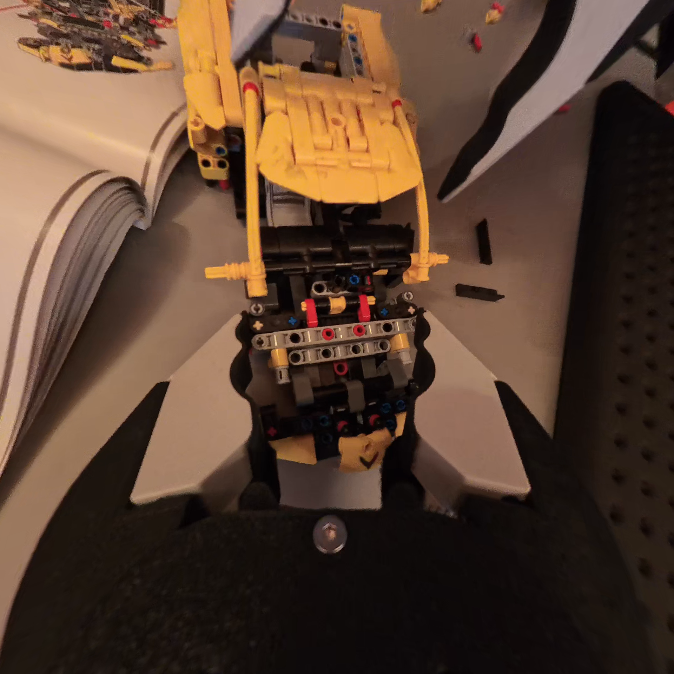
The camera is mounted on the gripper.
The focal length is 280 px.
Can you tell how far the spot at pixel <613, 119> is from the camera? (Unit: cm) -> approximately 27.2cm
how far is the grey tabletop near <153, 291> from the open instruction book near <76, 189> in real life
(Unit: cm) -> approximately 5.1cm
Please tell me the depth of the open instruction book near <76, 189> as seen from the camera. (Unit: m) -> approximately 0.107m
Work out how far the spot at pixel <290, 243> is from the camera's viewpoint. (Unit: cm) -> approximately 12.7cm
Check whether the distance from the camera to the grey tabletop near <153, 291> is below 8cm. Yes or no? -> no
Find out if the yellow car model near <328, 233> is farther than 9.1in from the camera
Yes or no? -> no
